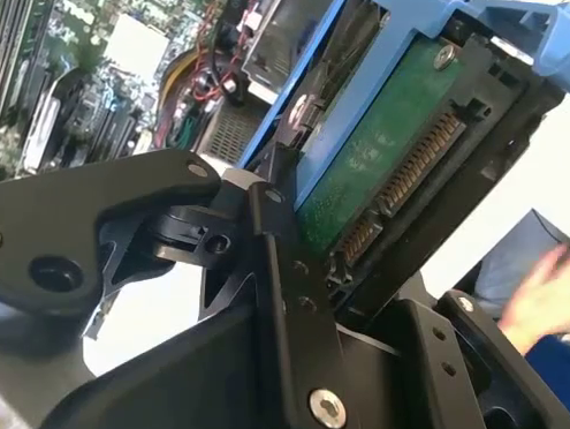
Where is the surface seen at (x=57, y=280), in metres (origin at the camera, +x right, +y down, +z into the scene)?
(-0.034, 0.010, 0.070)

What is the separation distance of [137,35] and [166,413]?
1.308 ft

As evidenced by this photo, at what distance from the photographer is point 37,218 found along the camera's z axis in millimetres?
75

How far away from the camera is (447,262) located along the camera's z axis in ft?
1.82

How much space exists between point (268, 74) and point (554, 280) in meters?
0.62

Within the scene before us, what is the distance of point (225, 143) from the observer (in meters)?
0.33

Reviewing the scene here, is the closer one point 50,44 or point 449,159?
point 449,159

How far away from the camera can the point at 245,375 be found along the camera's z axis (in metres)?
0.07

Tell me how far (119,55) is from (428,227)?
38.7cm

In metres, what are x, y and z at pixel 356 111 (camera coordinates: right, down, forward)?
(0.019, -0.027, 0.117)

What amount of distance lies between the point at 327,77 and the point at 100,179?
0.319ft

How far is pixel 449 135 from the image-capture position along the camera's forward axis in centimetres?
9.1

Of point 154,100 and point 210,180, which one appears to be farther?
point 154,100

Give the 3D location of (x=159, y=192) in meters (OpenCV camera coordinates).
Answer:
(-0.026, -0.005, 0.095)

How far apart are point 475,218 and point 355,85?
440mm

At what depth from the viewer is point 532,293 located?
2.365ft

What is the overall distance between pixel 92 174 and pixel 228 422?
5.3cm

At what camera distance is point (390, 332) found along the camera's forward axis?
10.6cm

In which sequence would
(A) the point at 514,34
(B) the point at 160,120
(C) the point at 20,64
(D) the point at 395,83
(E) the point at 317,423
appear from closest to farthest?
1. (E) the point at 317,423
2. (A) the point at 514,34
3. (D) the point at 395,83
4. (B) the point at 160,120
5. (C) the point at 20,64

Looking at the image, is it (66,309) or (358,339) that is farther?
(358,339)

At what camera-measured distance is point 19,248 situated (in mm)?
68

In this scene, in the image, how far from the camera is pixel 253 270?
93 millimetres

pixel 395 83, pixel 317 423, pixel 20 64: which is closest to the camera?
pixel 317 423
